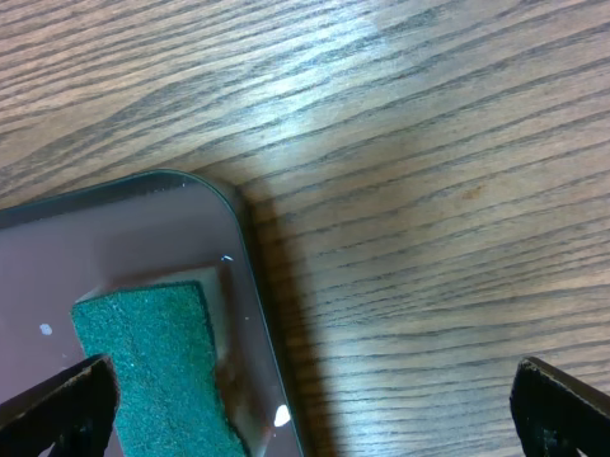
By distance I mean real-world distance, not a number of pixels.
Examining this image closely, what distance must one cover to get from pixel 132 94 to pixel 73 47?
30 mm

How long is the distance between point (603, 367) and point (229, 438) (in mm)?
166

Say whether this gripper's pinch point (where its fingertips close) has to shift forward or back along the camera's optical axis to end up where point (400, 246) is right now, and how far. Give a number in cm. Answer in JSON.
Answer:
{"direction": "forward", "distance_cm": 8.1}

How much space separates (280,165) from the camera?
6.79 inches

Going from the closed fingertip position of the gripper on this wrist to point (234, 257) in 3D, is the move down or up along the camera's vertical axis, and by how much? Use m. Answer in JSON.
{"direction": "up", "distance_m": 0.022}

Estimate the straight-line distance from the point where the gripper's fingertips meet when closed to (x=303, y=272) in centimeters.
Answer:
8.9

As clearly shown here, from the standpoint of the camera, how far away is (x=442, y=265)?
6.92 inches

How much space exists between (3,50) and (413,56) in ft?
0.554

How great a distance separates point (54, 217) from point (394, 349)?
0.537 ft

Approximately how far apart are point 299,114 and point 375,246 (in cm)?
6.4

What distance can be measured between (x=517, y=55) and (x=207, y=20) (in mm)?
121

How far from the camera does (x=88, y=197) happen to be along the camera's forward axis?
0.174 m

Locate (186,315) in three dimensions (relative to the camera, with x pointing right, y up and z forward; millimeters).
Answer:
(-45, -33, 157)

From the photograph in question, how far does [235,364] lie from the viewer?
0.188 m

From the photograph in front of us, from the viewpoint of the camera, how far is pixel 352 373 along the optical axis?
0.192 metres

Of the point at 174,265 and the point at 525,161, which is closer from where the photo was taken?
the point at 525,161

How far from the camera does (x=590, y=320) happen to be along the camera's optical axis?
0.175m

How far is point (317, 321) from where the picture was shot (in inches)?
7.39

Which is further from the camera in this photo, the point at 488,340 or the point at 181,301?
the point at 488,340

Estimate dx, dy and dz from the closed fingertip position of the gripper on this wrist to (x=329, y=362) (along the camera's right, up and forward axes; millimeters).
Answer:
(10, -28, 97)

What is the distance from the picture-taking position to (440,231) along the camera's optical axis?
173 mm

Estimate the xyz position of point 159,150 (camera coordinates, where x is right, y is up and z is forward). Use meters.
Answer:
(-0.062, 0.033, 0.176)

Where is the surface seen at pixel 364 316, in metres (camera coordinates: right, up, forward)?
(0.027, -0.040, 0.185)

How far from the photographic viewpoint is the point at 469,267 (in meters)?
0.175
